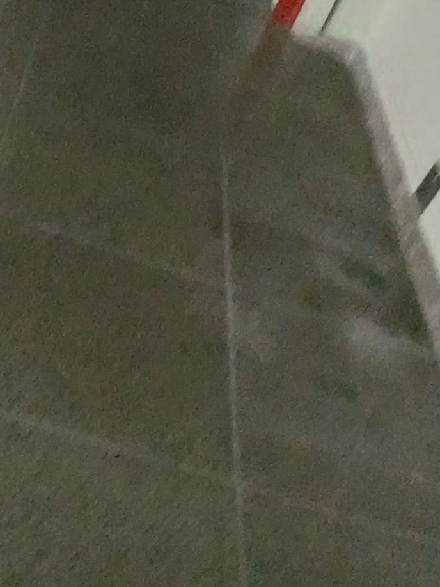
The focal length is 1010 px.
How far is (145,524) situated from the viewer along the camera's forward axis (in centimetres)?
190

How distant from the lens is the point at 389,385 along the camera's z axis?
2576 millimetres

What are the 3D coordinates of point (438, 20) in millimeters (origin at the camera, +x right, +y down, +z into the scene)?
(789, -988, 3697)

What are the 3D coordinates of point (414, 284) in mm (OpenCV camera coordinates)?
(565, -27, 2996)

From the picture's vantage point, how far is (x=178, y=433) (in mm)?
2130

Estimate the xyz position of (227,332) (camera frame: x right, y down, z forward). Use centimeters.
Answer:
(2, 9, 247)

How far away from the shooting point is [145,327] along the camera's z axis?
7.72 feet

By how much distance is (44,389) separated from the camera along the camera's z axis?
206cm

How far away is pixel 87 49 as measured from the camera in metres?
3.41

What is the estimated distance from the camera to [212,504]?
2.01 metres

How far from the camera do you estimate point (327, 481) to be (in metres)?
2.21

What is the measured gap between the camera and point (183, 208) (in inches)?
112
